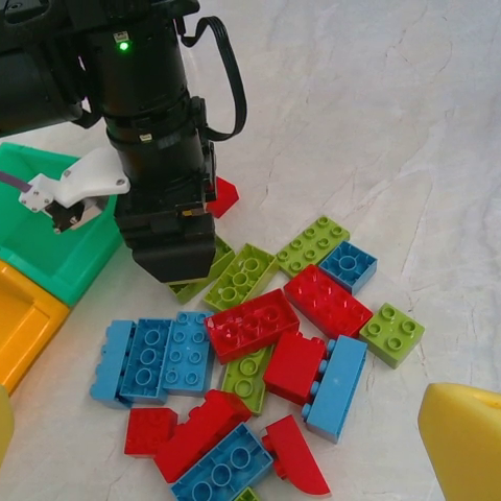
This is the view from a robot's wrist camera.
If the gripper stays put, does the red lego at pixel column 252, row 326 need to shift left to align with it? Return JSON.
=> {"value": true}
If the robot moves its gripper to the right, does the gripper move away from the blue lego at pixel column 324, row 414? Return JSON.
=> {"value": false}
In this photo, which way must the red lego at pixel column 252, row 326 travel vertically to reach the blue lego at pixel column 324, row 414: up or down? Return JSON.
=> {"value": "down"}
